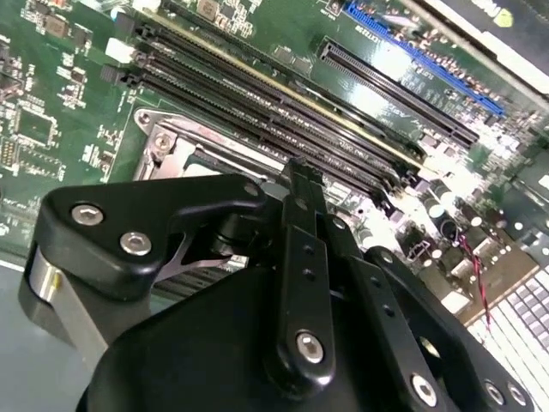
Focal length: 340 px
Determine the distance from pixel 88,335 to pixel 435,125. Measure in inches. 6.3 inches
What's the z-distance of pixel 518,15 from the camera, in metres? 0.082 metres
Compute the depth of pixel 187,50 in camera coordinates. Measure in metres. 0.144 metres
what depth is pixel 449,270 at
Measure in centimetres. 20.6 centimetres
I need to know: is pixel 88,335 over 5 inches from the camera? No
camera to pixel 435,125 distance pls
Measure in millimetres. 159 millimetres
